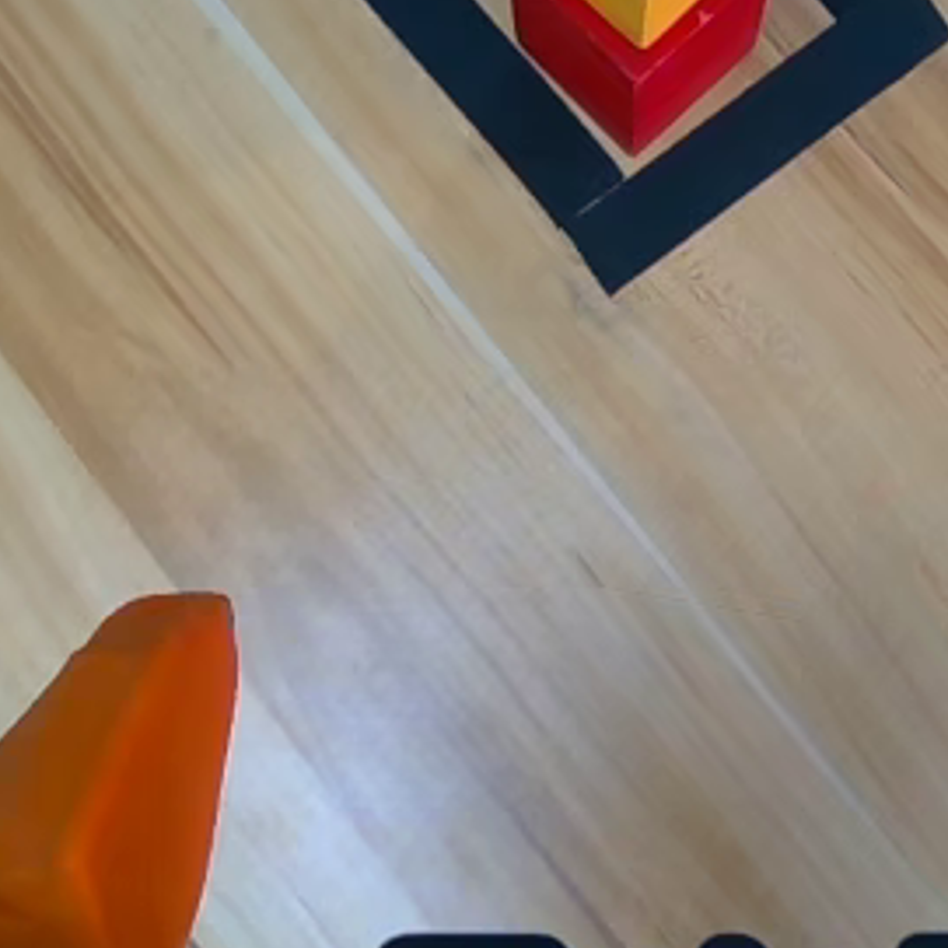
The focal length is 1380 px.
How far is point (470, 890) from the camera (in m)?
0.30
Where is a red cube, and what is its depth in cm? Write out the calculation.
Location: (634, 92)
Opposite edges: (526, 48), (750, 48)
Size in the image = 750 − 526 = 224 px
Real size ≈ 5.1 cm
Distance from the camera = focal length × real size ÷ size in the image = 1380 × 5.1 ÷ 224 = 31.4 cm
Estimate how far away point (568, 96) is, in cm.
32.0
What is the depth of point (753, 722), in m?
0.31
